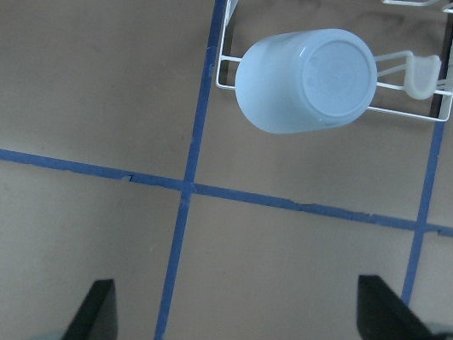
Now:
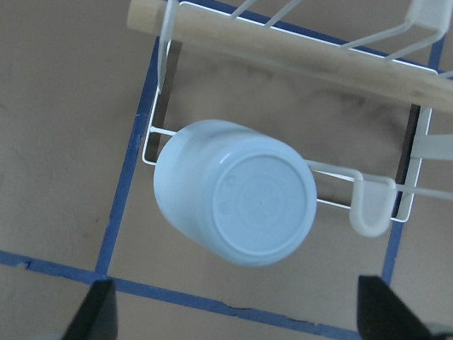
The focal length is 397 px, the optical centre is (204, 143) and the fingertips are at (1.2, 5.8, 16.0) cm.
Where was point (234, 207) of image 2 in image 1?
[317, 82]
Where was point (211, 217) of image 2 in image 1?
[301, 89]
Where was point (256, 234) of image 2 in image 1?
[334, 101]
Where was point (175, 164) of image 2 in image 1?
[260, 66]
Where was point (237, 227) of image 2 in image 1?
[320, 96]
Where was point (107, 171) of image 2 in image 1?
[187, 97]
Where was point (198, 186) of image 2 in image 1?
[288, 69]
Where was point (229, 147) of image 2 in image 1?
[308, 38]
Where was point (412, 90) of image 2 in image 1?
out of view
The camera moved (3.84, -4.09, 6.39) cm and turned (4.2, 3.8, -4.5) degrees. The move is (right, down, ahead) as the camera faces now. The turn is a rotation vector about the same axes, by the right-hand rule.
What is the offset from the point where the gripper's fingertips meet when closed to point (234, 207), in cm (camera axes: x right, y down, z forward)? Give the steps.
Same point in image 1: (317, 82)
Lens distortion: small
With the camera's turn undone = (317, 82) rotated by (-4.2, -3.8, 4.5) degrees = (291, 120)
Disparity in y = 120 - 207 = -87 px
Pixels from centre = 120 - 143 = -23 px
Depth = (focal length * move down - pixels from centre * move ahead) / disparity = (397 * (-4.09) - (-23) * 6.39) / (-87) = (-1623.73 - (-146.97)) / (-87) = -1476.76 / (-87) = 17.0 cm
Right of the camera = (x - centre x) * depth / focal length = (234 - 204) * 17.0 / 397 = 1.3 cm
Down from the camera = (y - centre y) * depth / focal length = (207 - 143) * 17.0 / 397 = 2.7 cm
Offset = (right, down, depth) - fingertips = (1.3, 2.7, 17.0) - (1.2, 5.8, 16.0) = (0.1, -3.1, 1.0) cm
If I closed now, would that point be between the fingertips? no
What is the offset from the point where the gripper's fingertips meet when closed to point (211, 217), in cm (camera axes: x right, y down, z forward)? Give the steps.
Same point in image 1: (301, 89)
Lens distortion: small
With the camera's turn undone = (301, 89) rotated by (-4.2, -3.8, 4.5) degrees = (276, 126)
Disparity in y = 126 - 217 = -91 px
Pixels from centre = 126 - 143 = -17 px
Depth = (focal length * move down - pixels from centre * move ahead) / disparity = (397 * (-4.09) - (-17) * 6.39) / (-91) = (-1623.73 - (-108.63)) / (-91) = -1515.1 / (-91) = 16.6 cm
Right of the camera = (x - centre x) * depth / focal length = (211 - 204) * 16.6 / 397 = 0.3 cm
Down from the camera = (y - centre y) * depth / focal length = (217 - 143) * 16.6 / 397 = 3.1 cm
Offset = (right, down, depth) - fingertips = (0.3, 3.1, 16.6) - (1.2, 5.8, 16.0) = (-0.9, -2.7, 0.6) cm
If I closed now, would that point be between the fingertips? no
